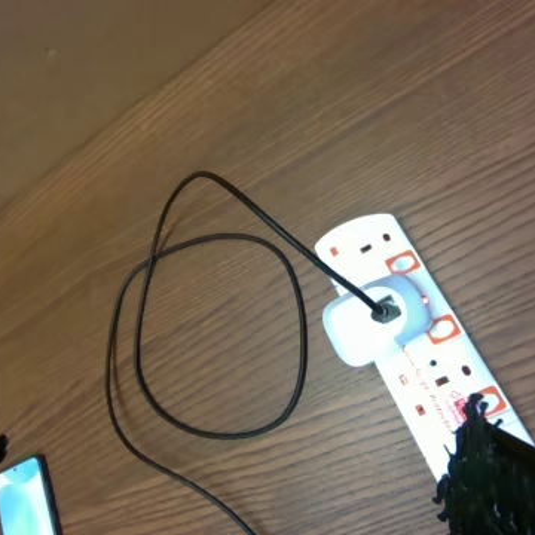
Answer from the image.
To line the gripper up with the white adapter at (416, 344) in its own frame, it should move 13.5cm right and 12.0cm down.
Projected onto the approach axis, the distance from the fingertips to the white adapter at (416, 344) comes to 21.5cm.
